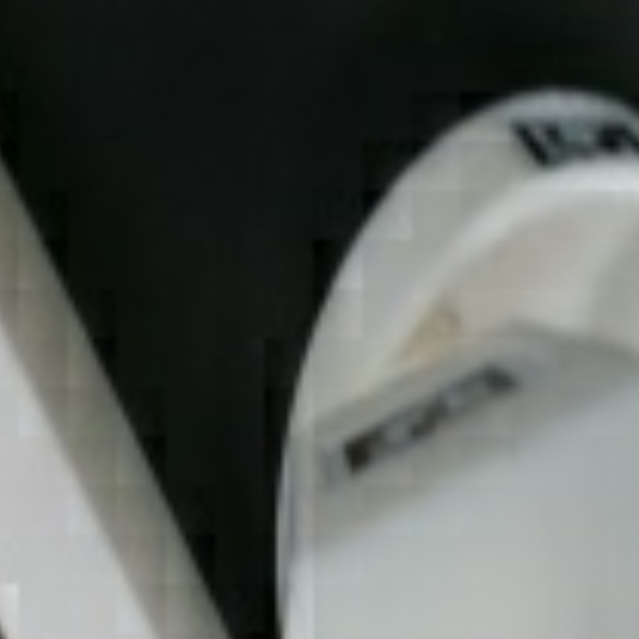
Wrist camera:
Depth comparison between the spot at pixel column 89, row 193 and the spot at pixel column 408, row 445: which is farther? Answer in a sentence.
In terms of distance to the camera, between the spot at pixel column 89, row 193 and the spot at pixel column 408, row 445 the larger belongs to the spot at pixel column 89, row 193.

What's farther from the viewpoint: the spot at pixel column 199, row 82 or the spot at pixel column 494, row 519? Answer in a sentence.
When the spot at pixel column 199, row 82 and the spot at pixel column 494, row 519 are compared by camera distance, the farther is the spot at pixel column 199, row 82.

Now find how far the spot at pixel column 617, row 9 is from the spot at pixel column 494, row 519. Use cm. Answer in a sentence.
Taking depth into account, the spot at pixel column 494, row 519 and the spot at pixel column 617, row 9 are 10.5 centimeters apart.

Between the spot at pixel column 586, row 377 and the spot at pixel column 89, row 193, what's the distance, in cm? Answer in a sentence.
The actual distance between the spot at pixel column 586, row 377 and the spot at pixel column 89, row 193 is close to 10.9 centimeters.

